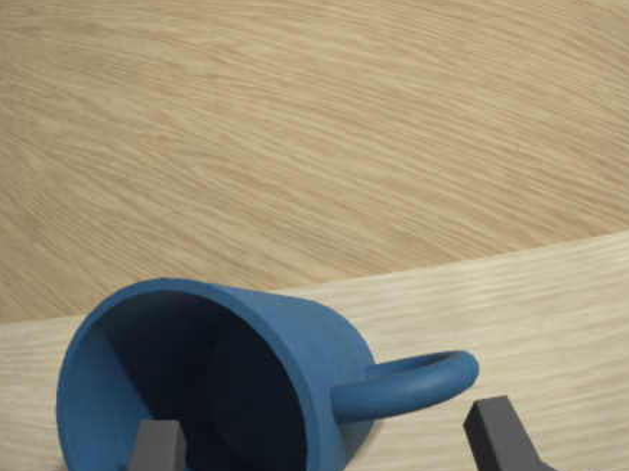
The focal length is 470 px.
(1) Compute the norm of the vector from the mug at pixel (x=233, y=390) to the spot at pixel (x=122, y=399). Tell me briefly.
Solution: They're about 6 cm apart.
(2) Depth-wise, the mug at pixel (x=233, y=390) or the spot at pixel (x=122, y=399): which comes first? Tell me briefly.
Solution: The closer one is the spot at pixel (x=122, y=399).
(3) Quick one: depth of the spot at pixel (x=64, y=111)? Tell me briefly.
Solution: It's 26 cm away.
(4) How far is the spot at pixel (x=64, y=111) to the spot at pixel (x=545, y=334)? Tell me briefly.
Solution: Around 29 cm.
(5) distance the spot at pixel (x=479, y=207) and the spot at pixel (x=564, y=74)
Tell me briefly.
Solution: ~7 cm
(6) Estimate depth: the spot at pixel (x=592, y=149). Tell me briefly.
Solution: About 17 cm.
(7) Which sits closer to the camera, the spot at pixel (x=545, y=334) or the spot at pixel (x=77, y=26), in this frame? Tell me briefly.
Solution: I'd say the spot at pixel (x=545, y=334).
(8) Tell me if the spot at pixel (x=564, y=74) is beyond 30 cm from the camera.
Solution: No.
